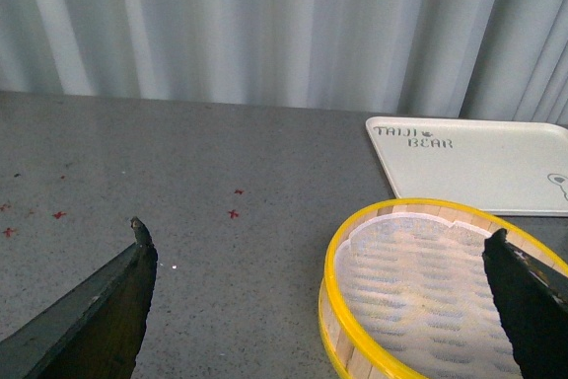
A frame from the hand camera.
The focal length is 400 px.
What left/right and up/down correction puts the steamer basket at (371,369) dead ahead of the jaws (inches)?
Right by 2.1 in / down by 7.3 in.
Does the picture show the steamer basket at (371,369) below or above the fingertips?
Below.
